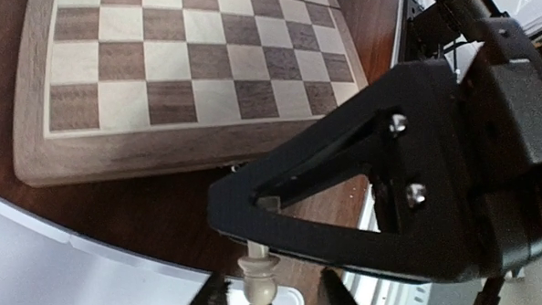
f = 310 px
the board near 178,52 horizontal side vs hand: Left.
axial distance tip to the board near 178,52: 14 centimeters.
